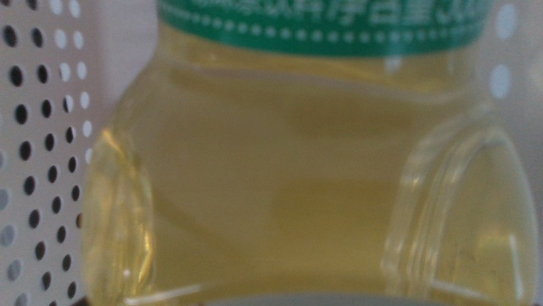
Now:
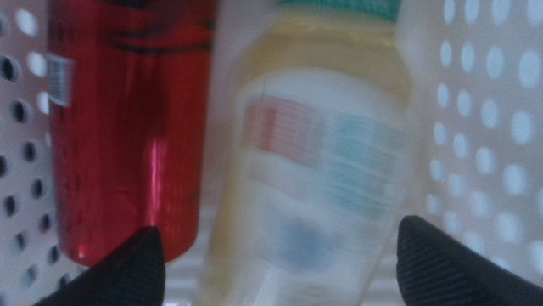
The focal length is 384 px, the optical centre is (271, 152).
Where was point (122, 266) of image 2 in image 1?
on the gripper
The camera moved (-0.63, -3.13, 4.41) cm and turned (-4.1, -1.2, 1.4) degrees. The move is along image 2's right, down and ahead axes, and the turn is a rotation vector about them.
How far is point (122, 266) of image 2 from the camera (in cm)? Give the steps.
In image 1: it moves with the camera, so can't triangulate
Depth ≈ 9.2 cm
